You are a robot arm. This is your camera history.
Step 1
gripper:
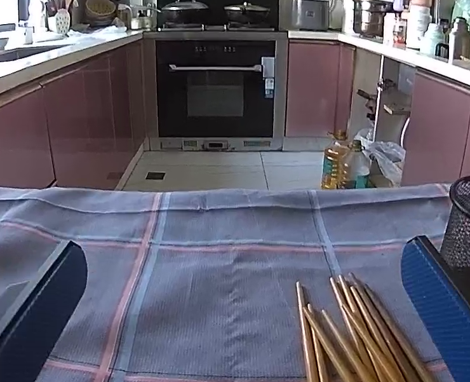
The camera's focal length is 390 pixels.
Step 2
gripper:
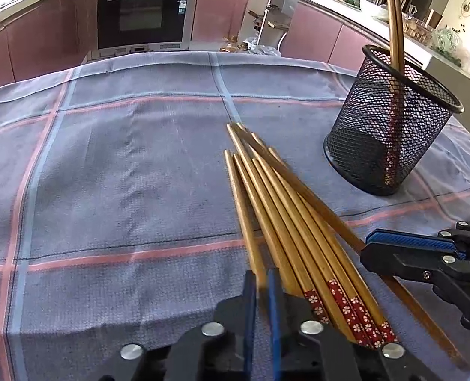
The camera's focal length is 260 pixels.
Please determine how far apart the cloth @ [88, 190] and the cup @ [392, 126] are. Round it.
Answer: 20 cm
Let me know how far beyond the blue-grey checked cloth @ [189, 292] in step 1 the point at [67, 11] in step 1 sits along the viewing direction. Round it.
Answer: 175 cm
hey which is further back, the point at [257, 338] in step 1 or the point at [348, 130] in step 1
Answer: the point at [348, 130] in step 1
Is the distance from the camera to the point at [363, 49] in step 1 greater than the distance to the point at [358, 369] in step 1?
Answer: yes
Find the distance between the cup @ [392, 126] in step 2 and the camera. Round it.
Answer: 15 cm
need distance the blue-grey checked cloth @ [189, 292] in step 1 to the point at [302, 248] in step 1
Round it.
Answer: 12 cm
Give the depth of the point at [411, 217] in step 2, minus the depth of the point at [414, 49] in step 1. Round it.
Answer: -128 cm
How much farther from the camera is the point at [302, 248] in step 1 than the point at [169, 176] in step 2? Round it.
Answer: 19 cm
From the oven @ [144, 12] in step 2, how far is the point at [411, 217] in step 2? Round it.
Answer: 233 cm
